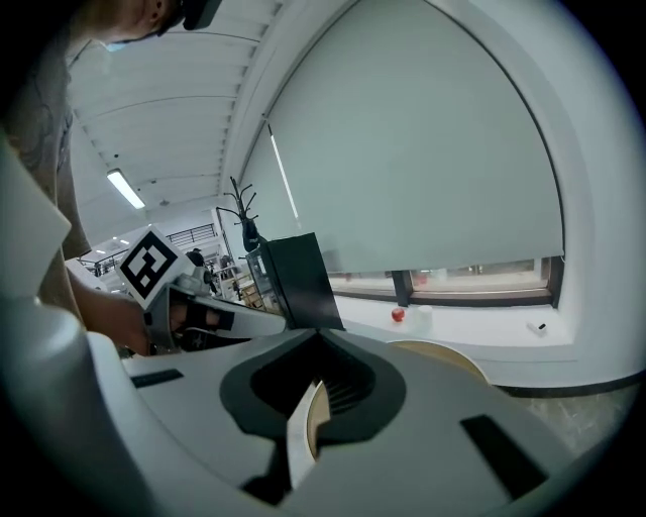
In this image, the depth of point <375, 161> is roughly 75 cm.
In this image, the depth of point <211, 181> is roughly 265 cm.
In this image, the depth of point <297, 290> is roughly 90 cm.
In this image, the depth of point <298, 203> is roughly 140 cm.
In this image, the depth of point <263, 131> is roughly 149 cm.
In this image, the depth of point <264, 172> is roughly 172 cm.
